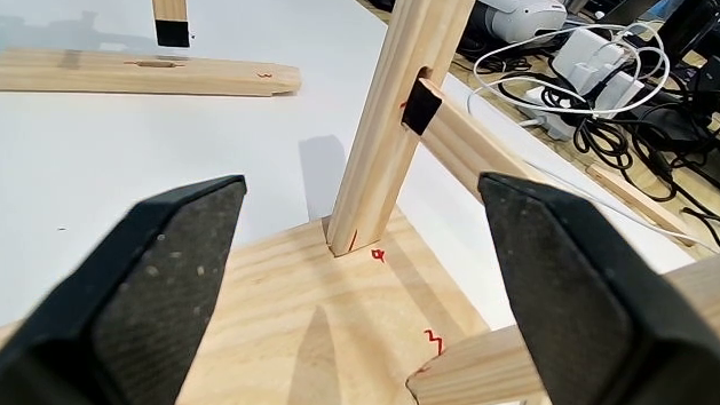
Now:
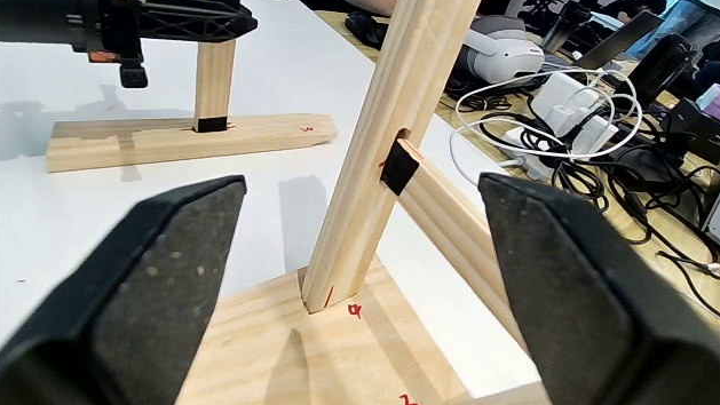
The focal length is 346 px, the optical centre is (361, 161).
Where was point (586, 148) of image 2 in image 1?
[611, 104]
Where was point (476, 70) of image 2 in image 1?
[495, 30]
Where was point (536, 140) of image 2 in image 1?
[557, 98]
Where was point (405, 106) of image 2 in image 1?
[427, 42]
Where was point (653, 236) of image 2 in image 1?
[678, 193]
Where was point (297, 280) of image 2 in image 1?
[321, 227]
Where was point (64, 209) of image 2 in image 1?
[96, 166]
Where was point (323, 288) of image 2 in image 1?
[347, 233]
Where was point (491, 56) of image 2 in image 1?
[510, 14]
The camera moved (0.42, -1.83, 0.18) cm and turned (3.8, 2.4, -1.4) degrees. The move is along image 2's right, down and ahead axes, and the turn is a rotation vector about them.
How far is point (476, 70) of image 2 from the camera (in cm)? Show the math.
Match in image 1: (495, 30)
Lens distortion: small
With the camera's turn undone = (495, 30) rotated by (-3.8, -2.4, 1.4) degrees = (479, 60)
Parallax in y = 60 − 70 = -10 px
Pixels from centre = 60 − 161 = -101 px
Depth = (focal length × move down − pixels from centre × move ahead) / parallax = (346 × (-1.83) − (-101) × 0.18) / (-10) = (-633.18 − (-18.18)) / (-10) = -615 / (-10) = 61.5 cm
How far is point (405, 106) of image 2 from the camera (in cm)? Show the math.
Match in image 1: (427, 42)
Lens distortion: small
With the camera's turn undone = (427, 42) rotated by (-3.8, -2.4, 1.4) degrees = (413, 69)
Parallax in y = 69 − 106 = -37 px
Pixels from centre = 69 − 161 = -92 px
Depth = (focal length × move down − pixels from centre × move ahead) / parallax = (346 × (-1.83) − (-92) × 0.18) / (-37) = (-633.18 − (-16.56)) / (-37) = -616.62 / (-37) = 16.7 cm
